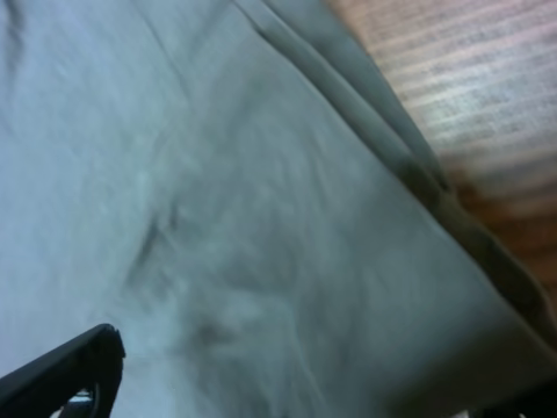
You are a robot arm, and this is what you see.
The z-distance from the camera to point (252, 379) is 0.140 m.
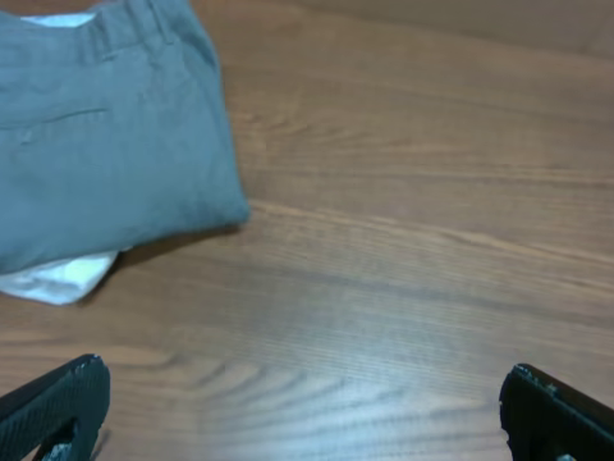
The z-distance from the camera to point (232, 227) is 0.394 m.
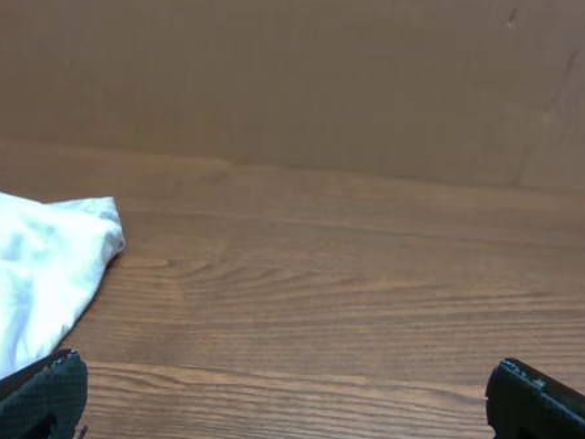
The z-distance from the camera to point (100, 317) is 0.324 m.
